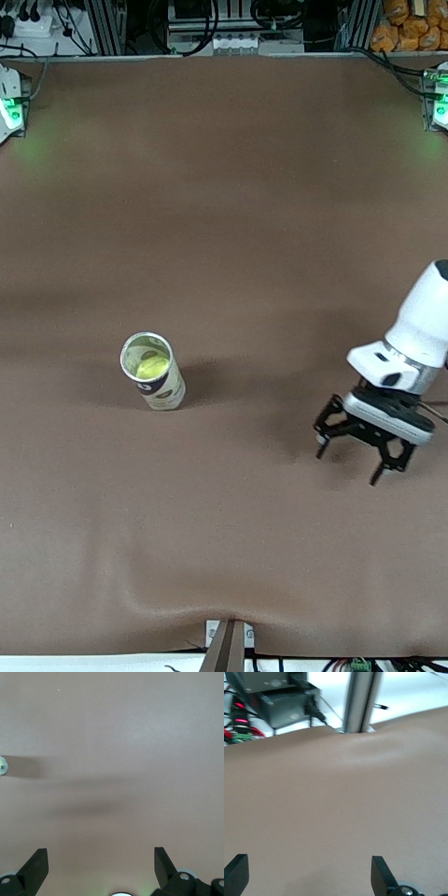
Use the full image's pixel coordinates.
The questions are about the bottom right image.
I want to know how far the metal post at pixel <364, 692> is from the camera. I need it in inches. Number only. 13.7
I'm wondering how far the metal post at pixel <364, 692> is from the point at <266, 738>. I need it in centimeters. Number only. 18.5
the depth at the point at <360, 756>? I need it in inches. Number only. 14.3
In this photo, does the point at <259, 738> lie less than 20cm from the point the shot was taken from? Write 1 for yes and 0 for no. 0
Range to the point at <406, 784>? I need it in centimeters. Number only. 33.1
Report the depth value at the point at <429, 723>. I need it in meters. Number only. 0.465
